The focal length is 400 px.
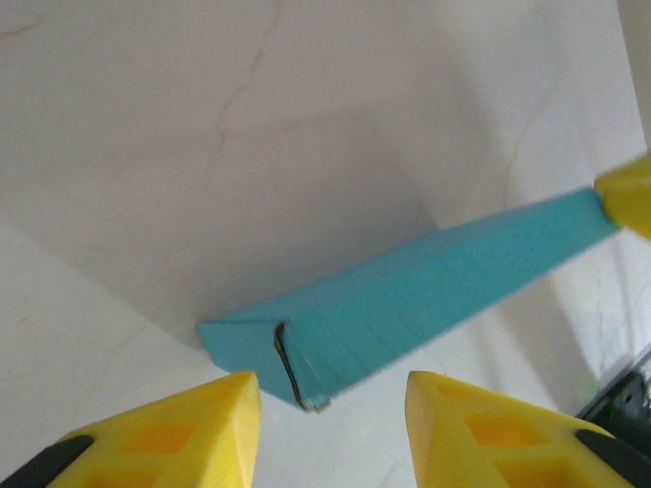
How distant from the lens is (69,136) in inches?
8.26

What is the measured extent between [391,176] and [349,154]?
41 mm

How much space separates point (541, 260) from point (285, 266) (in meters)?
0.152

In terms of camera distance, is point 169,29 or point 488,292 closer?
point 488,292

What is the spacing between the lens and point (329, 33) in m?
0.292

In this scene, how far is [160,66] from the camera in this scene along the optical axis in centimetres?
23.4

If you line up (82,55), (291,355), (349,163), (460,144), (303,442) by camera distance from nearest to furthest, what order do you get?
(291,355) < (82,55) < (303,442) < (349,163) < (460,144)

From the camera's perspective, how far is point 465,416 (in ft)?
0.229

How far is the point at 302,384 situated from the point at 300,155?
7.16 inches

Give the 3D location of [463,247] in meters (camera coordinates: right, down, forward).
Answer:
(0.057, 0.002, 0.165)

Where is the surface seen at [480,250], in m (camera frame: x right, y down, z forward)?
(0.065, 0.003, 0.168)

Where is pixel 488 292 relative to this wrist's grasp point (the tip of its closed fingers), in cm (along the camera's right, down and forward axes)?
(6.3, -1.5, 6.6)

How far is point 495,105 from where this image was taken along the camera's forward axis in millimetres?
380

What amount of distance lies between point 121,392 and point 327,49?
0.261 m

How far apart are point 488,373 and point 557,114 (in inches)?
11.31

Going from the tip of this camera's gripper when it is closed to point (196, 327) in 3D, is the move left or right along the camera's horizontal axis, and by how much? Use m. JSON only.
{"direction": "left", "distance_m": 0.077}

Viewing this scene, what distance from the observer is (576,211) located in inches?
8.02

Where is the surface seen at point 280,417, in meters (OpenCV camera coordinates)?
(-0.030, 0.113, 0.259)

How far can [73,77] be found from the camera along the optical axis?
212mm

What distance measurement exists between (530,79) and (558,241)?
29.5 cm

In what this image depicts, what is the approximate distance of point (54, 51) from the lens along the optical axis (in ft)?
0.684

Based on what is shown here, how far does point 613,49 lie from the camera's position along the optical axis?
49.6cm

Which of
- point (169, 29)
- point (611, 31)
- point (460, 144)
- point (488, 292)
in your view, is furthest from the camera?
point (611, 31)

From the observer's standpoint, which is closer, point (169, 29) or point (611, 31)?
point (169, 29)

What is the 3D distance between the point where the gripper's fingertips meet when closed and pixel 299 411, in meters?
0.189

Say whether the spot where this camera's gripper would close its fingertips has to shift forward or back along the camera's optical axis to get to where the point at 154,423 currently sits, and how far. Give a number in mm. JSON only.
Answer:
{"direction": "back", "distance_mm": 23}

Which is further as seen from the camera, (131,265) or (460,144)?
(460,144)
